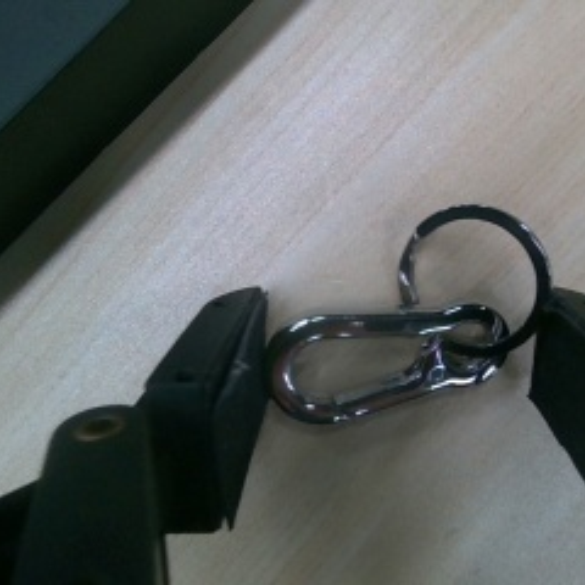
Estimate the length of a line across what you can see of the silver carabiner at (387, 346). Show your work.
True size: about 1.8 cm
Endpoints: (385, 315), (392, 402)
Size in the image = sqrt((392 - 385)^2 + (402 - 315)^2) = 87 px
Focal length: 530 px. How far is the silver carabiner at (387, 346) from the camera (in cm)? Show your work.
Distance = focal length * true size / size in the image = 530 * 1.8 / 87 = 11.0 cm
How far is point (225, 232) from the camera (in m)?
0.110
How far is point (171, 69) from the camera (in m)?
0.106
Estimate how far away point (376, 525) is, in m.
0.112
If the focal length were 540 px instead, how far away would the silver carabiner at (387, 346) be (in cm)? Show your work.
Distance = focal length * true size / size in the image = 540 * 1.8 / 87 = 11.2 cm
